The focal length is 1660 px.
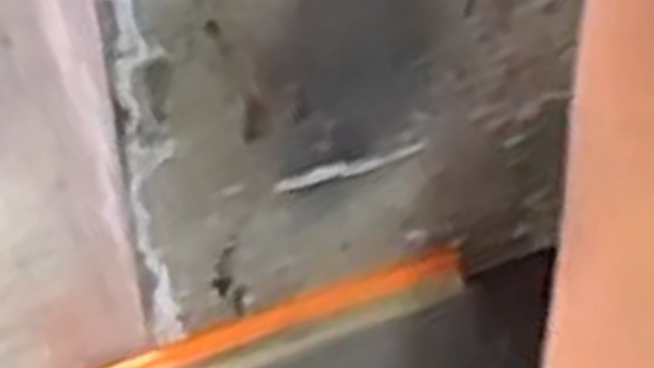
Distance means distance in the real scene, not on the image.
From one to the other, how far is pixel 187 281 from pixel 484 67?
0.231 metres

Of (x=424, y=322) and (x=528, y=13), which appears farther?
(x=424, y=322)

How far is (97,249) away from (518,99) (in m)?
0.433

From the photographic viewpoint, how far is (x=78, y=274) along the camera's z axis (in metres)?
1.327

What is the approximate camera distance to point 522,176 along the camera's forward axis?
3.703 ft

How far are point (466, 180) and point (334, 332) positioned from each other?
13.9 cm

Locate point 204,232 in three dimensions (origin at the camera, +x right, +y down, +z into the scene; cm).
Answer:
(-7.5, 3.0, 101.5)

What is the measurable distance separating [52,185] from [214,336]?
0.294 metres

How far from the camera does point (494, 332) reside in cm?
119.4

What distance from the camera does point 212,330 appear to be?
112.9 centimetres

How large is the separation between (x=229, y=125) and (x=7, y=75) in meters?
0.543

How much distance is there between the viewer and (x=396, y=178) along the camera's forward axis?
3.511 feet

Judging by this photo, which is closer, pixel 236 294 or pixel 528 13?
pixel 528 13

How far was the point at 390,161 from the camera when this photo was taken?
103.3 centimetres

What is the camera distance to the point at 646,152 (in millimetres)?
364

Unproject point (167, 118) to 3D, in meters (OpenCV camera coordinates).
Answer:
(-0.087, -0.036, 0.903)

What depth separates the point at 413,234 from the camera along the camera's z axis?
1.154m

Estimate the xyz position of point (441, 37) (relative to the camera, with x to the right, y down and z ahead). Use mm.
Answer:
(64, -83, 947)

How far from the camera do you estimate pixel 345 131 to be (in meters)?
0.986

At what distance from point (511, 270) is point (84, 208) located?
0.361m
